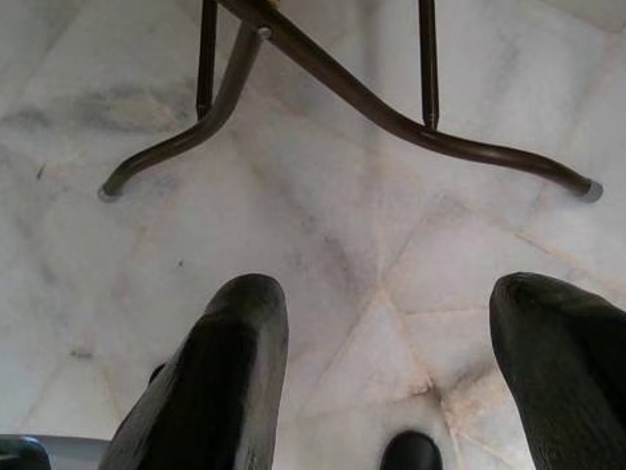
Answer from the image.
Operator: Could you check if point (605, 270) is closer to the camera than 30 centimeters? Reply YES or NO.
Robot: NO
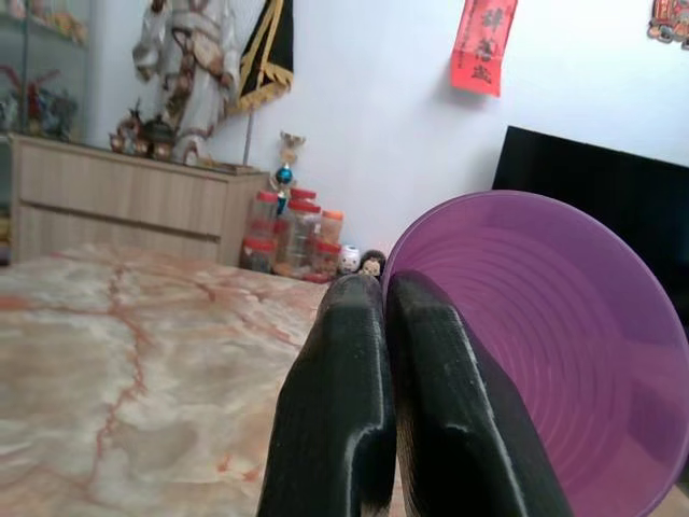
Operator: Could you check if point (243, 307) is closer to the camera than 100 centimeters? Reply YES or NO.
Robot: YES
